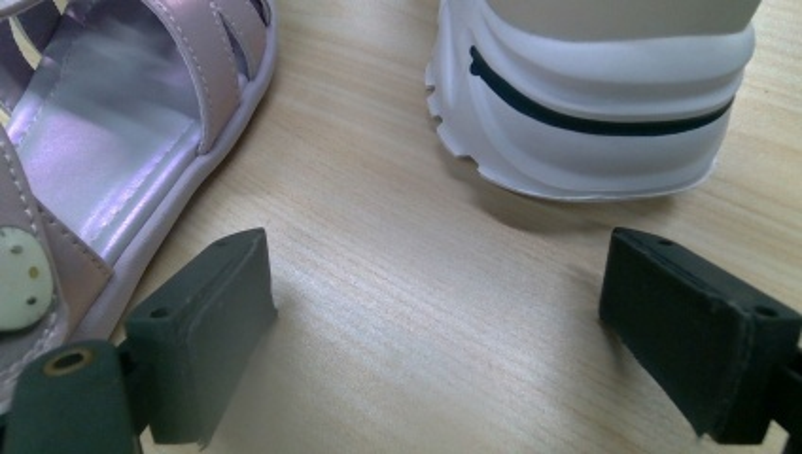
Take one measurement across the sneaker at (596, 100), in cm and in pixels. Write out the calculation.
Actual span ≈ 7.6 cm
Endpoints: (428, 100), (732, 100)
Span in pixels = 732 - 428 = 304 px
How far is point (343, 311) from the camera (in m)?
0.103
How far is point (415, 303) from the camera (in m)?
0.104
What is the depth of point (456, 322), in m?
0.101
